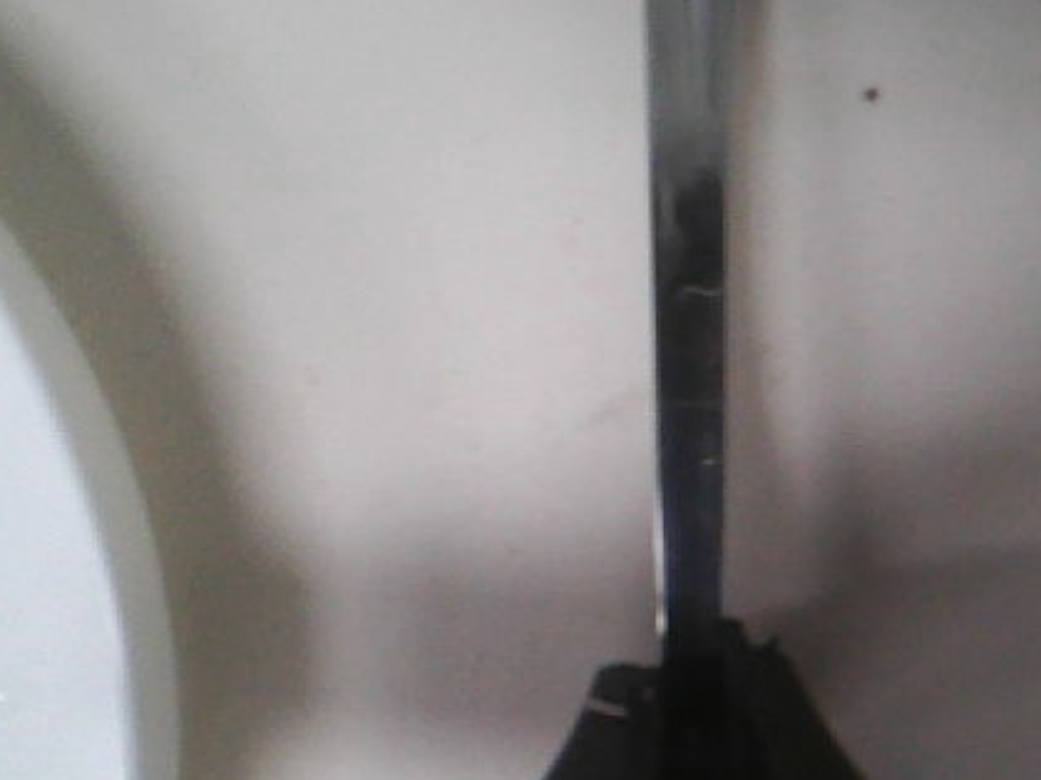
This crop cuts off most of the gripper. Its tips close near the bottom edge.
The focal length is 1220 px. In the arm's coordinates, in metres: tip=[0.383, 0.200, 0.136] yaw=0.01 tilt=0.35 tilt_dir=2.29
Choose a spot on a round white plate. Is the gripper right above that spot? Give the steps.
Round white plate: pixel (28, 642)
Spot straight below the gripper: (733, 713)
Offset right in the picture ~ -0.078 m
Offset up in the picture ~ 0.007 m
Picture right, in the arm's axes = (cos(yaw), sin(yaw)) = (cos(0.01), sin(0.01)) = (1.000, 0.010)
Picture up, in the arm's axes = (-sin(yaw), cos(yaw)) = (-0.010, 1.000)
Move = offset right * picture right + offset up * picture up = -0.078 * (1.000, 0.010) + 0.007 * (-0.010, 1.000) = (-0.078, 0.006) m
Target = tip + move = (0.383, 0.200) + (-0.078, 0.006) = (0.305, 0.206) m
Length of the move = sqrt((-0.078)**2 + 0.006**2) = 0.078 m
Lined up (within 0.02 m)? 0.078 >= 0.02, so no
